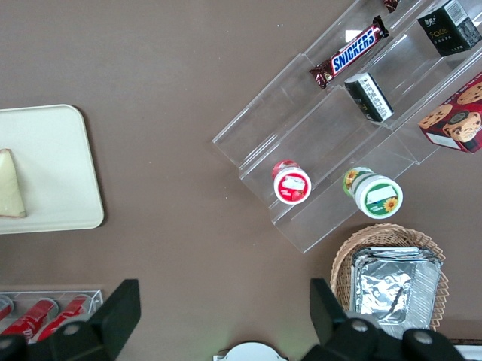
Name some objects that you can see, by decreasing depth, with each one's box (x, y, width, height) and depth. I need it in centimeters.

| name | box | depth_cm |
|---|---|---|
| round wicker basket | [331, 223, 118, 107] | 62.2 |
| clear plastic display rack | [212, 0, 270, 253] | 58.5 |
| clear plastic bin | [213, 0, 214, 167] | 57.3 |
| chocolate bar | [310, 16, 79, 73] | 47.8 |
| small black box | [345, 73, 48, 49] | 41.2 |
| red white yogurt cup | [272, 159, 40, 46] | 39.6 |

